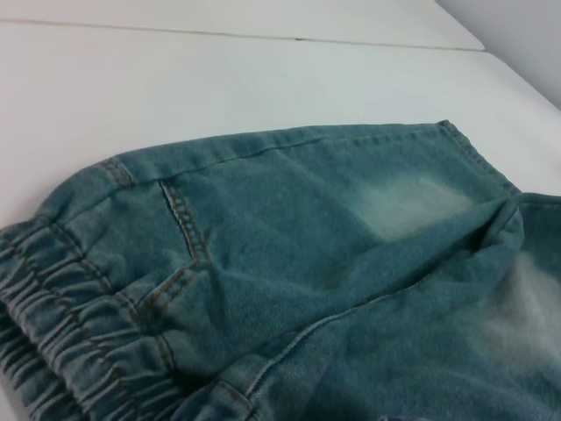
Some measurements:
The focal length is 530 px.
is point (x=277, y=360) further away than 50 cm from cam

No

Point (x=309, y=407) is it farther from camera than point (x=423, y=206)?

No

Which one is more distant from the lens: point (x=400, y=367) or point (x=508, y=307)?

From the camera's viewpoint, the farther of point (x=400, y=367) and point (x=508, y=307) is point (x=508, y=307).

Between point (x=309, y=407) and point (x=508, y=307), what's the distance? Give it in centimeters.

Straight-line distance, point (x=309, y=407) to point (x=508, y=307): 19.0 cm.

